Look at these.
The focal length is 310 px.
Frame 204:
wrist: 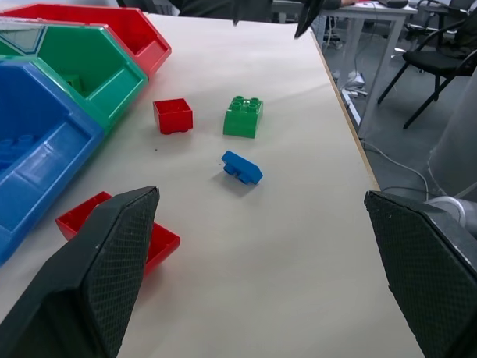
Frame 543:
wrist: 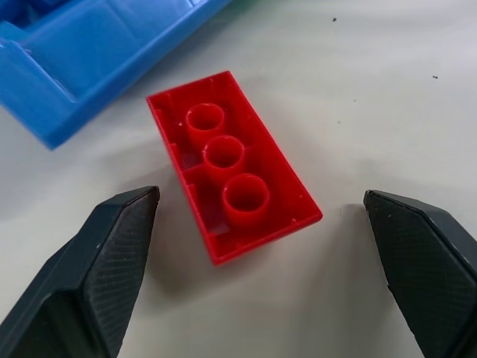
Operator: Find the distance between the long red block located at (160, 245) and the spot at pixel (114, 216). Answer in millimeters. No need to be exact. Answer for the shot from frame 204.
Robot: 90 millimeters.
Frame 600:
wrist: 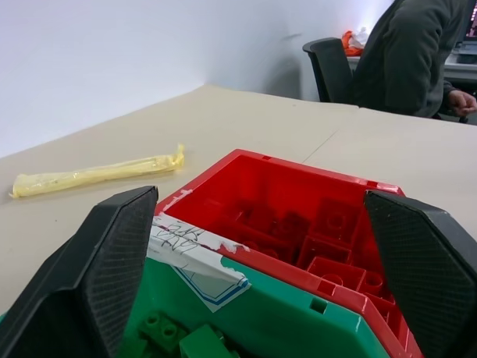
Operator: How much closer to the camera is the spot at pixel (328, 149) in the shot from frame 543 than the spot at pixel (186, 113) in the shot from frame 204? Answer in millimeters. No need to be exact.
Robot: 165 millimeters.
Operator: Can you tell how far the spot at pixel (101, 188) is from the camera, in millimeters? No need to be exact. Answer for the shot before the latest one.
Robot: 114 millimeters.
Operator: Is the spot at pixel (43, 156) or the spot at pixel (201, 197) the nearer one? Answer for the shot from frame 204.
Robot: The spot at pixel (43, 156).
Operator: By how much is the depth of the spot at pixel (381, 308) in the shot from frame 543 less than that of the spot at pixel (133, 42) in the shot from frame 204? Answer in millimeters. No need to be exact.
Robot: 322 millimeters.
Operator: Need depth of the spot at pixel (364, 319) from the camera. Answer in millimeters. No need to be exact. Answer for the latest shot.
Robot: 139 millimeters.
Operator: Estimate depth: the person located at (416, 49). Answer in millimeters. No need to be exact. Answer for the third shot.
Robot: 825 millimeters.
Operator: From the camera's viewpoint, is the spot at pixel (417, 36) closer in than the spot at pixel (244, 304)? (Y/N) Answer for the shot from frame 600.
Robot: N.
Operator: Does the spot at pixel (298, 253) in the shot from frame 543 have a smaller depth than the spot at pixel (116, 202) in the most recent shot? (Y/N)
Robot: N.
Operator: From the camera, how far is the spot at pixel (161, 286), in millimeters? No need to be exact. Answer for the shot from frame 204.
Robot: 159 millimeters.
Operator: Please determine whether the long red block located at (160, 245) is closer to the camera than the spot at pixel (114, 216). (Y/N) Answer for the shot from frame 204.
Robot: N.
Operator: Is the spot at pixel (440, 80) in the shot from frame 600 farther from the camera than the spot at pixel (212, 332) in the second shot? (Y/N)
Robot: Y.
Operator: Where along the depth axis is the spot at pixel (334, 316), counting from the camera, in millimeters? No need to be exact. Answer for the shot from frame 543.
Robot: 91 millimeters.
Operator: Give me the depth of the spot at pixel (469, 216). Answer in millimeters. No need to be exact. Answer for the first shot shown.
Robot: 356 millimeters.
